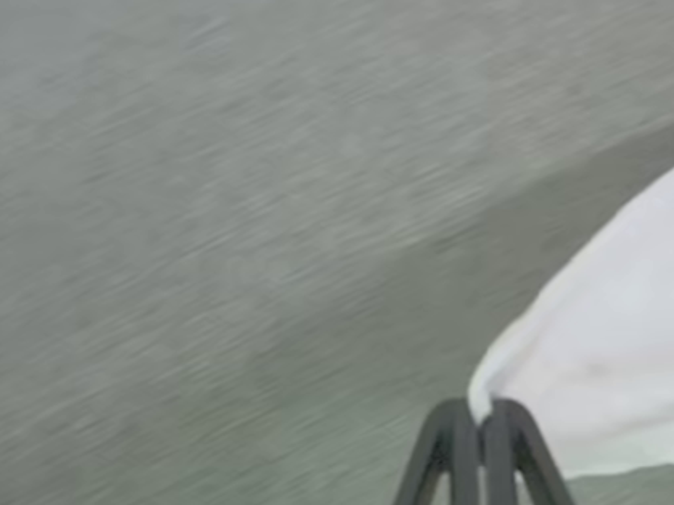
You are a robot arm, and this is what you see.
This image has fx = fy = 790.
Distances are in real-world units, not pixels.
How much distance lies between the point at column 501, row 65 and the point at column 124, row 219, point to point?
approx 11.5 centimeters

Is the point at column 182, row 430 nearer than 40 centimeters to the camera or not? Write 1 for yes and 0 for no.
1

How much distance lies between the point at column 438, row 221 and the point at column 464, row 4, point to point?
I get 7.1 centimeters.

